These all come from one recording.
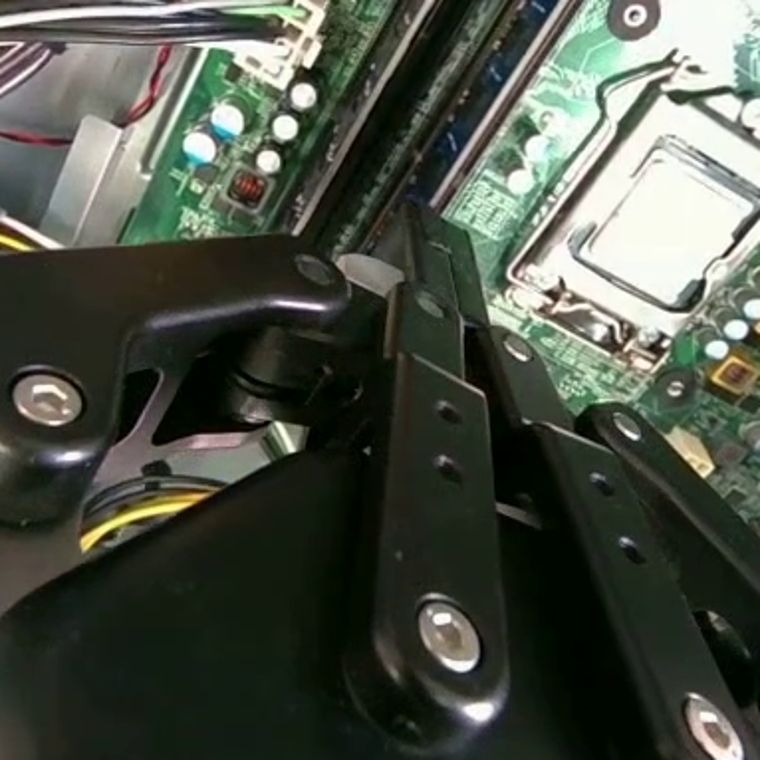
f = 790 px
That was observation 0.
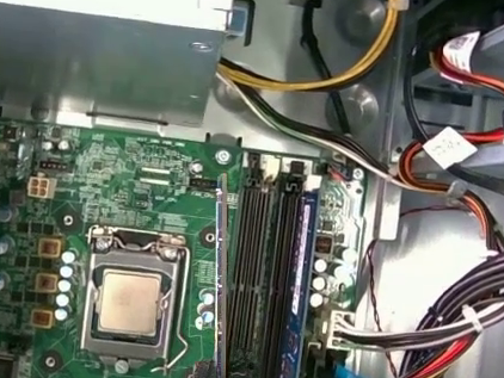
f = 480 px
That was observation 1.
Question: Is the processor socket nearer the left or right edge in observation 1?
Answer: left

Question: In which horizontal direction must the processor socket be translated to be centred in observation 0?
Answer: left

